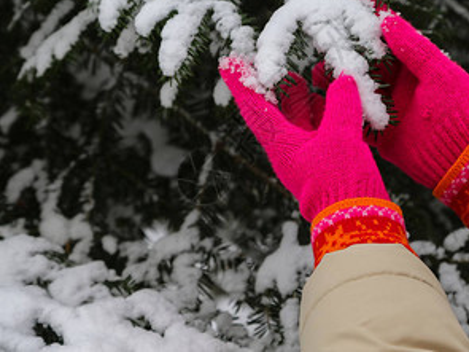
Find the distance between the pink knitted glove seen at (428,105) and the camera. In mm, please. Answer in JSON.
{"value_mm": 607}
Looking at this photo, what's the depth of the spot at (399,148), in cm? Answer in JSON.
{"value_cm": 64}
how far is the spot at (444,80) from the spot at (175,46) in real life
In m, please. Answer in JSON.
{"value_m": 0.22}
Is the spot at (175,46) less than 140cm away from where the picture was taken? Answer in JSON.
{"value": true}
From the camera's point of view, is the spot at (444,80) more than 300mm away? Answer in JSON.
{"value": true}
